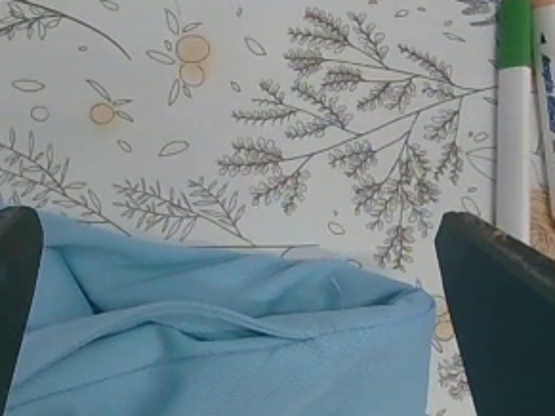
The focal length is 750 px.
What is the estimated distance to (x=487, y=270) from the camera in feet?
0.41

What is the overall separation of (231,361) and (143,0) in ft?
0.45

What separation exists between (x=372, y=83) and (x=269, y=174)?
5.6 cm

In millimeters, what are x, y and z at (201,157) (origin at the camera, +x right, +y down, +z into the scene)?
(-29, -19, 281)

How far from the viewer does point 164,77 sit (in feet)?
0.92

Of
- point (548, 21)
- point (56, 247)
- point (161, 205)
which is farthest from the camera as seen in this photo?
point (548, 21)

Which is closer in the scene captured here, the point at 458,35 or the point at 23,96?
the point at 23,96

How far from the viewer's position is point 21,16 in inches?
10.58

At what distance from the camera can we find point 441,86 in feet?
0.99

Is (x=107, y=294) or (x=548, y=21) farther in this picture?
(x=548, y=21)

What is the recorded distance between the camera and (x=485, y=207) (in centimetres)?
30.5

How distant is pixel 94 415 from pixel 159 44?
133mm

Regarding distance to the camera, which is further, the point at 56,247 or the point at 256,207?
the point at 256,207

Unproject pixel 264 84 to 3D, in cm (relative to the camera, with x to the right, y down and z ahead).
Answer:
(-0.5, -4.8, 28.7)

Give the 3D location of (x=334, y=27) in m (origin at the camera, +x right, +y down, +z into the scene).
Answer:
(0.023, -0.072, 0.294)

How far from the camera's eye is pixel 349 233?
0.29 m

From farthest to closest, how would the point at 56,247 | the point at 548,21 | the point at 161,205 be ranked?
the point at 548,21 → the point at 161,205 → the point at 56,247

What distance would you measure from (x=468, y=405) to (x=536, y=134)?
112 millimetres

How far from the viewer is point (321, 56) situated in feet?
0.96

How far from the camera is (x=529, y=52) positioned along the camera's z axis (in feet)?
0.98

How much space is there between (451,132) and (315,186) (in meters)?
0.06

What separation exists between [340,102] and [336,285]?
7.2 centimetres

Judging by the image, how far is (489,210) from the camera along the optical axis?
30.5 cm
